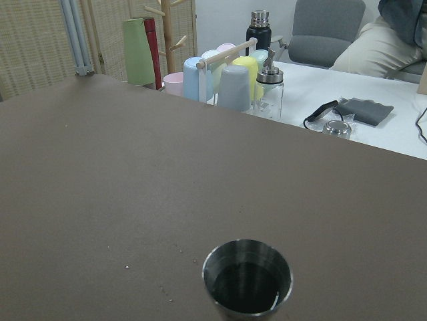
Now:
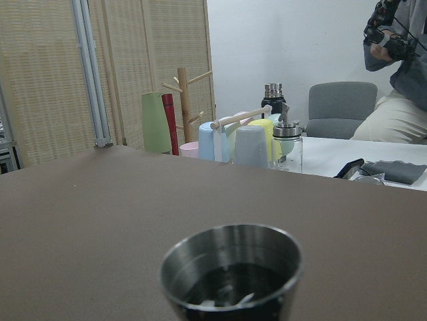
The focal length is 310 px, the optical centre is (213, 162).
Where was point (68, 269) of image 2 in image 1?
[82, 219]
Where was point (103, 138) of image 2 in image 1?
[84, 67]
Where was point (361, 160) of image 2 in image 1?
[336, 102]
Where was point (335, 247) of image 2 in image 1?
[300, 202]
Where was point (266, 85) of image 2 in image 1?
[253, 13]
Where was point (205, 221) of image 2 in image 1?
[194, 172]
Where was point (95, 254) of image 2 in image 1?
[102, 204]
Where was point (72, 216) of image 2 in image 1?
[72, 162]
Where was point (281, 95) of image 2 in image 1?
[267, 24]
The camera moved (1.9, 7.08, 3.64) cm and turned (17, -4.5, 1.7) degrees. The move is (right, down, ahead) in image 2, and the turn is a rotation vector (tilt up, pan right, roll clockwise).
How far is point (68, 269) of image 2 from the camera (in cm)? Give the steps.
Match in image 1: (82, 219)
Lens distortion: small
With the camera's turn undone = (82, 219) rotated by (-17, 4.5, -1.7) degrees = (101, 323)
Parallax in y = 323 − 269 = 54 px
Pixels from centre = 323 − 162 = 161 px
Depth = (focal length × move down − pixels from centre × move ahead) ÷ parallax = (310 × 7.08 − 161 × 3.64) ÷ 54 = (2194.8 − 586.04) ÷ 54 = 1608.76 ÷ 54 = 29.8 cm
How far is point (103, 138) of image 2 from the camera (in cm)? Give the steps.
Match in image 1: (84, 67)
Lens distortion: small
With the camera's turn undone = (84, 67) rotated by (-17, 4.5, -1.7) degrees = (115, 166)
Parallax in y = 166 − 138 = 28 px
Pixels from centre = 166 − 162 = 4 px
Depth = (focal length × move down − pixels from centre × move ahead) ÷ parallax = (310 × 7.08 − 4 × 3.64) ÷ 28 = (2194.8 − 14.56) ÷ 28 = 2180.24 ÷ 28 = 77.9 cm
